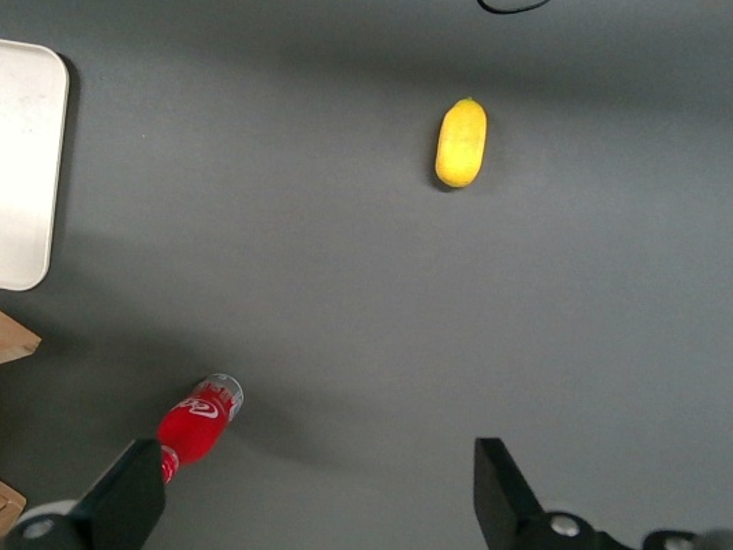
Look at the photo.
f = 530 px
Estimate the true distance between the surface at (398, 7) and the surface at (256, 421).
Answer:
48.1 cm
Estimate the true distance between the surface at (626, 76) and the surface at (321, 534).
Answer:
61.3 cm
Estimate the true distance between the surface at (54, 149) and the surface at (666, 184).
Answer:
67.2 cm
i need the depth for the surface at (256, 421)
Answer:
60.4 cm
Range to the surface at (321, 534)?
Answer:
61.9 cm
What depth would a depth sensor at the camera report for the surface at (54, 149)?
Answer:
57.0 cm
